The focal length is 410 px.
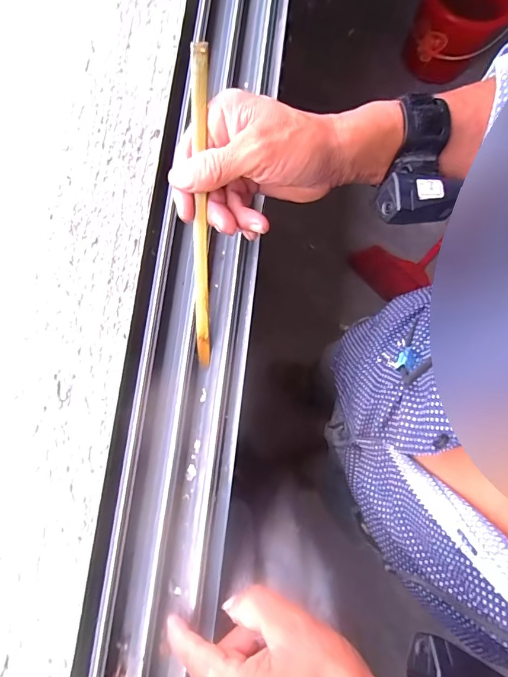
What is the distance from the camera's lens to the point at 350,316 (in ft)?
5.288

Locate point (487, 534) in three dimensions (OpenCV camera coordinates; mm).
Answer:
(133, 112, 240)

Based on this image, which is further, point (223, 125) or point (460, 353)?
point (460, 353)

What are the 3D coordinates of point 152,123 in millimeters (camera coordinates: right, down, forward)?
(-103, -216, 406)

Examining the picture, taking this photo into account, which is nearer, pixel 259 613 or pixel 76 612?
pixel 259 613

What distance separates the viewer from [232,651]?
0.283m

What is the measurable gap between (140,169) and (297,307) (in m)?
1.241

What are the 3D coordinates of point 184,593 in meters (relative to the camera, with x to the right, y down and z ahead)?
(-0.055, 0.199, 0.320)

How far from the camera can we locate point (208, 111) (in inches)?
11.03

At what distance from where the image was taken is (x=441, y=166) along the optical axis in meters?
0.325

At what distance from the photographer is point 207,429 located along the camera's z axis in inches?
13.60

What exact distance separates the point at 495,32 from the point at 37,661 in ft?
6.705

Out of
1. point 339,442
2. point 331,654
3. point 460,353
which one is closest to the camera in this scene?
point 331,654

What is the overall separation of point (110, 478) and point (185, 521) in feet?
0.245

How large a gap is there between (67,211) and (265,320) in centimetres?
124.8

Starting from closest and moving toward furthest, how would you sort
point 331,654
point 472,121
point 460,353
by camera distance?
point 331,654 < point 472,121 < point 460,353

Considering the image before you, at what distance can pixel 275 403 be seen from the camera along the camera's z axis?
1.654 meters

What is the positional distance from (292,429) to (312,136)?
1.478 metres

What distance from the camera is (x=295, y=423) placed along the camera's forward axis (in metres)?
1.666

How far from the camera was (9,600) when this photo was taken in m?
0.329

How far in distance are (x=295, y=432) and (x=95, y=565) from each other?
4.521 feet

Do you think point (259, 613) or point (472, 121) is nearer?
point (259, 613)

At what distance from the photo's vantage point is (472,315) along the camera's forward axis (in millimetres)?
402
